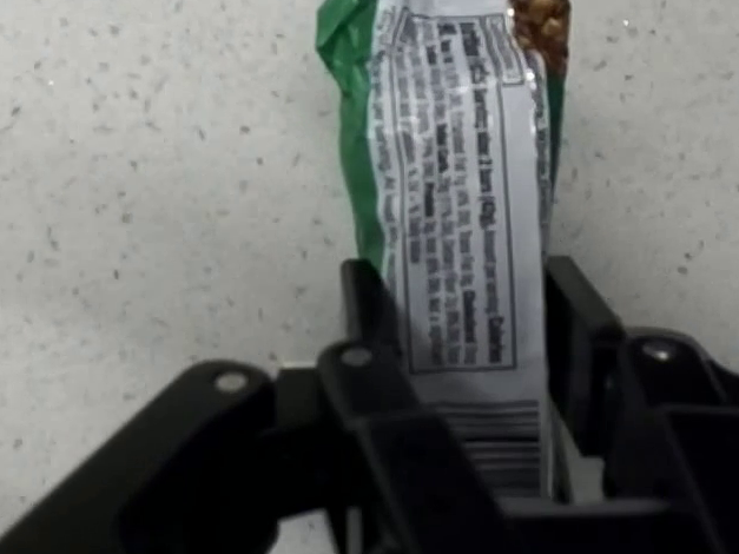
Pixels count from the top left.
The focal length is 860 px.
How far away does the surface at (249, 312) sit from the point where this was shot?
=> Estimated at 24.2 cm.
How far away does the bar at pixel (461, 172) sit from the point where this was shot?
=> Estimated at 15.7 cm.
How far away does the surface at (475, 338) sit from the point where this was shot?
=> Estimated at 15.9 cm.
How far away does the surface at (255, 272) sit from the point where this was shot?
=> Estimated at 23.9 cm.
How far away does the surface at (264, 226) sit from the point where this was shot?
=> Estimated at 23.6 cm.
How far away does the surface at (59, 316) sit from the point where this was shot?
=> Estimated at 23.7 cm.
